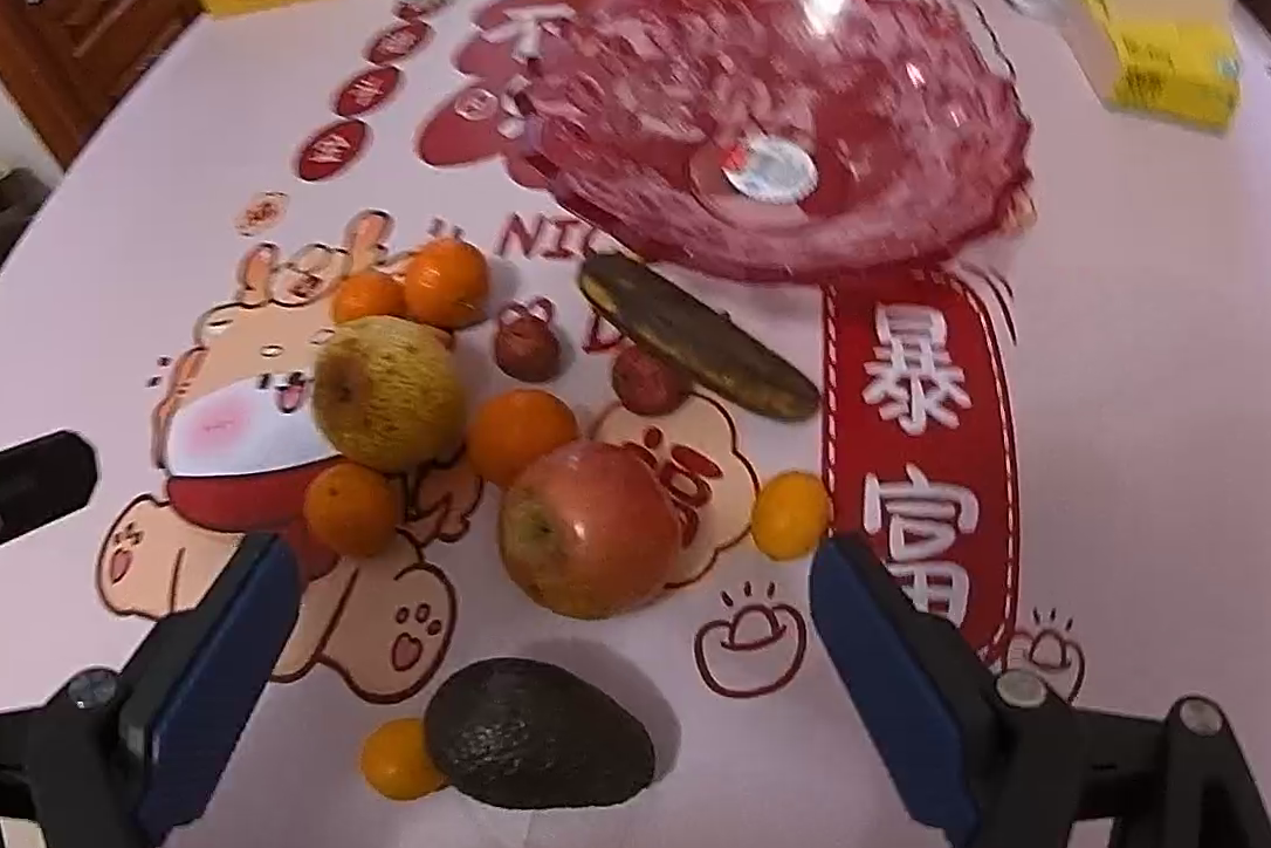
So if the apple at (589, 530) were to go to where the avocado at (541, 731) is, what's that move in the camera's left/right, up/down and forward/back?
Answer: left: 1.6 cm, down: 6.1 cm and back: 3.3 cm
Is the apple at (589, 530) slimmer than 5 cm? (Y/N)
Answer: N
